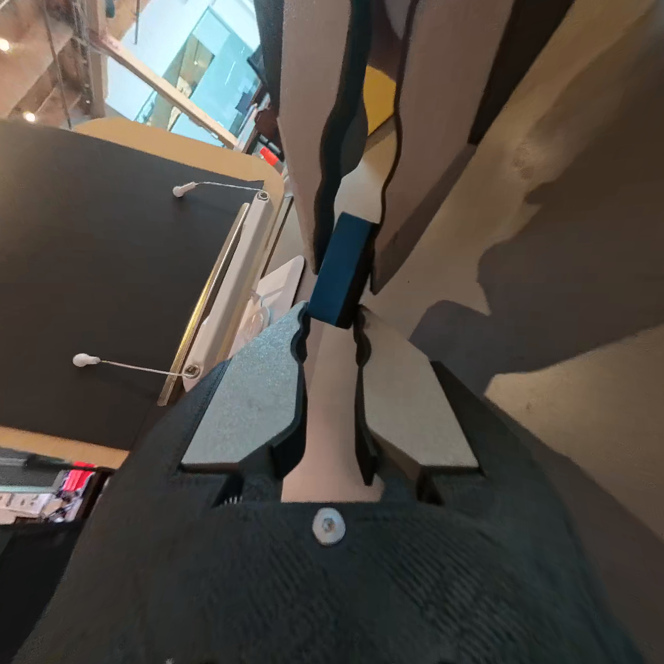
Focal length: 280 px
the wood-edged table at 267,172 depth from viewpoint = 33 cm.
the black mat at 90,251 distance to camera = 25 cm.
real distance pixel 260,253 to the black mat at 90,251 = 15 cm.
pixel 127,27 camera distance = 462 cm.
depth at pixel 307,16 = 9 cm.
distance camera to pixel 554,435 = 11 cm.
